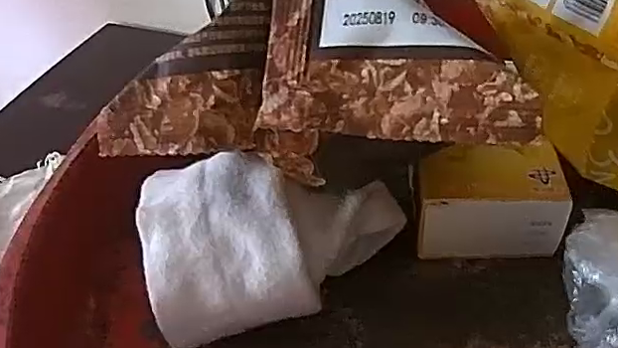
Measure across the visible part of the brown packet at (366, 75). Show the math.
Actual span ~ 6.3 cm
Edges: (264, 72), (524, 82)
Span in the image = sqrt((524 - 264)**2 + (82 - 72)**2) = 260 px
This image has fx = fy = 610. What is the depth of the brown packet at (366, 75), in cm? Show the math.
Distance = focal length * actual span / span in the image = 610 * 6.3 / 260 = 14.8 cm
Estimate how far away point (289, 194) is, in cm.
17.7
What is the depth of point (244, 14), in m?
0.14
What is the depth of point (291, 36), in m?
0.15
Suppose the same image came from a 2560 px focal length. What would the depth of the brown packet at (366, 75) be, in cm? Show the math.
Distance = focal length * actual span / span in the image = 2560 * 6.3 / 260 = 62.0 cm
